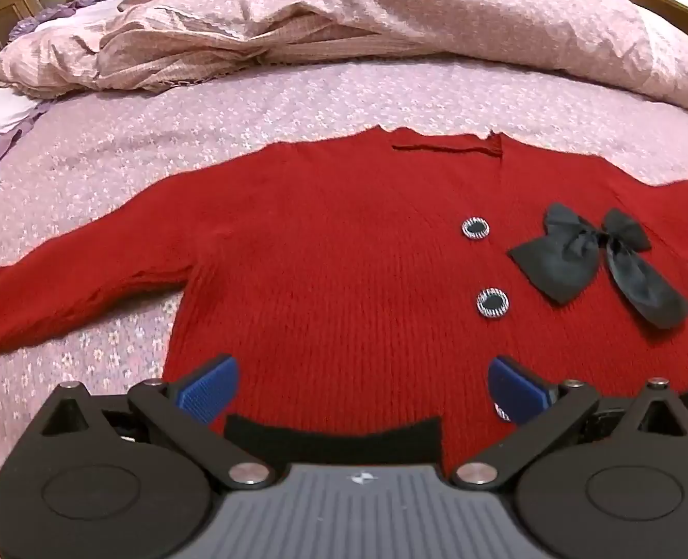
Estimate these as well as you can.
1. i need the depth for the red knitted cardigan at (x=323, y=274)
270 millimetres
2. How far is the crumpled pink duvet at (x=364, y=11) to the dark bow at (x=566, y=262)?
517 millimetres
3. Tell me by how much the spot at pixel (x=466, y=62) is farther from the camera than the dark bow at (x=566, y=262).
326 millimetres
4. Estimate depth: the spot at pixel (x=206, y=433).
74 millimetres
